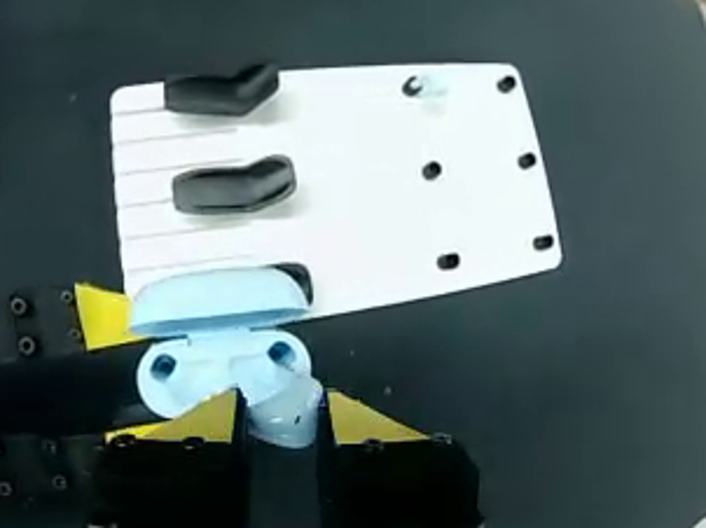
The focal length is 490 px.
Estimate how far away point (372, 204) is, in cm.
30.9
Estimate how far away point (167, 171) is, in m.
0.296
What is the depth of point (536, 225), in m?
0.323
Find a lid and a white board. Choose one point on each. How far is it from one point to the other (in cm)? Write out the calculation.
Lid: at (232, 297), depth ≈ 12.6 cm
White board: at (372, 227), depth ≈ 30.6 cm
Gap across the image ≈ 6.9 cm
Depth gap = 30.6 - 12.6 = 18.0 cm
Straight-line distance = √(gap across the image² + depth gap²) = √(6.9² + 18.0²) = 19.3 cm
